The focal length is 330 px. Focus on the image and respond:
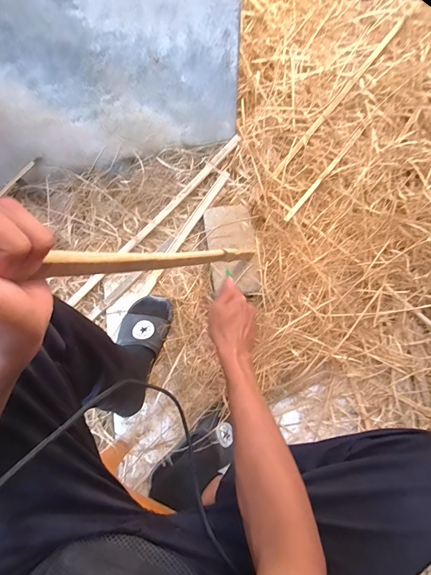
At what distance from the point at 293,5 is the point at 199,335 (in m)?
1.079

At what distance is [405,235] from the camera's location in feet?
2.480

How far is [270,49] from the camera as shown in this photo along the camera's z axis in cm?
90.8

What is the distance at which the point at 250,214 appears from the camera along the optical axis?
30.77 inches

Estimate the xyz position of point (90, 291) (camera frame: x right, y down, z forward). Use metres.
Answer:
(-0.303, 0.010, 0.809)

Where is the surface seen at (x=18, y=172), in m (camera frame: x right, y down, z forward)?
(-0.468, -0.273, 0.795)

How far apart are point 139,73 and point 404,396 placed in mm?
836

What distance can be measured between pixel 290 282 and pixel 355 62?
0.651 m

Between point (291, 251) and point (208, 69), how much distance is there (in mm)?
402

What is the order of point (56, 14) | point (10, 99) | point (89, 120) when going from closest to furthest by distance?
point (56, 14)
point (10, 99)
point (89, 120)

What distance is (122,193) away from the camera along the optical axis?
0.850 meters

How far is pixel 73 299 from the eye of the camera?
0.775 meters

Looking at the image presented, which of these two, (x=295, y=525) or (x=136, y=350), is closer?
(x=295, y=525)

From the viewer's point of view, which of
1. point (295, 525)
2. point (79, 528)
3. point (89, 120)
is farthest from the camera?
point (89, 120)

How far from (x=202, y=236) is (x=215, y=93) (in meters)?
0.306

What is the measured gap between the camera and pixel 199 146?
2.777 ft

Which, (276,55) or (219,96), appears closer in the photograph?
(219,96)

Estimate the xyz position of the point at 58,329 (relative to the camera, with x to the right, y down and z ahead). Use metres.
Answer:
(-0.172, 0.046, 0.365)

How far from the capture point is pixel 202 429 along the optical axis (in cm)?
64.7

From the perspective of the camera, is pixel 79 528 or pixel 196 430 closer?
pixel 79 528

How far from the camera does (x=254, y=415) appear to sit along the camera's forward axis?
1.316 feet

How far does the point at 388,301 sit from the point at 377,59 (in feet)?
2.158

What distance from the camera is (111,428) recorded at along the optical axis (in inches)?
28.95
